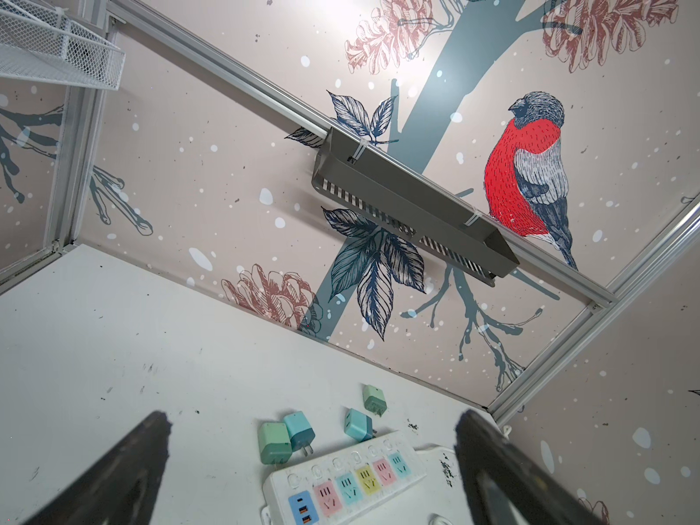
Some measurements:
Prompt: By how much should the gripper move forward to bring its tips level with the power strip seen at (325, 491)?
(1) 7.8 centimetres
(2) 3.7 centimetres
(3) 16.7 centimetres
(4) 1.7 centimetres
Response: 3

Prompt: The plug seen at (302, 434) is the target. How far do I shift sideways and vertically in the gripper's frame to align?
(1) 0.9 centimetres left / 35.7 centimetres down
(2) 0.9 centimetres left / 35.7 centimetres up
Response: 1

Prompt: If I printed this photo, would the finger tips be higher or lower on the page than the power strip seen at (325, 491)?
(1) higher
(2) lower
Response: 1

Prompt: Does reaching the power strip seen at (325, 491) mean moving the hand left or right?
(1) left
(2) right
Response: 2

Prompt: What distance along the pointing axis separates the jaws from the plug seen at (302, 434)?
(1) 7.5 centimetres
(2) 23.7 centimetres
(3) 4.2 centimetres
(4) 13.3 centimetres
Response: 2

